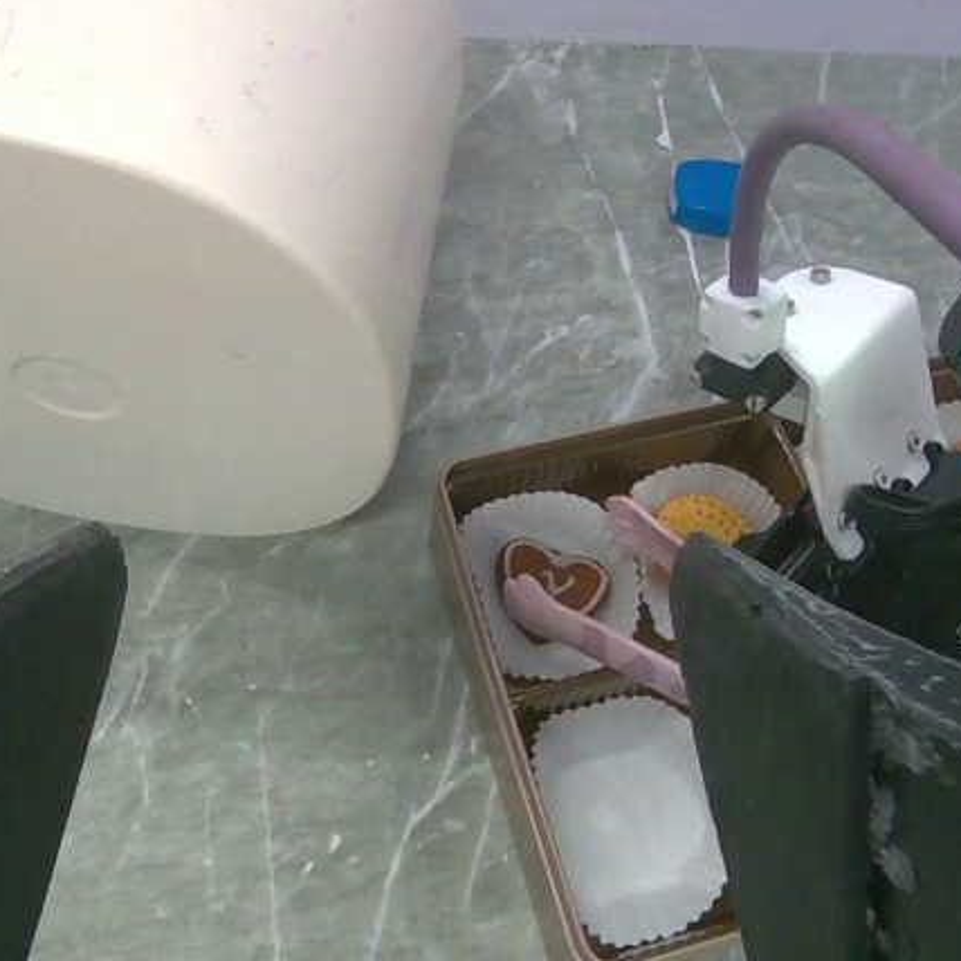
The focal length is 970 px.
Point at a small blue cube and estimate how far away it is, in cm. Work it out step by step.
Pixel: (703, 187)
Edge pixels: (695, 231), (708, 160)
Apparent size = sqrt((708 - 695)^2 + (231 - 160)^2) = 72 px
Physical size: about 4.3 cm
Depth = focal length * physical size / apparent size = 970 * 4.3 / 72 = 57.9 cm
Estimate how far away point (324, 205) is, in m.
0.27
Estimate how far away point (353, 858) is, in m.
0.38
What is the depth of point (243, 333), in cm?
28.9
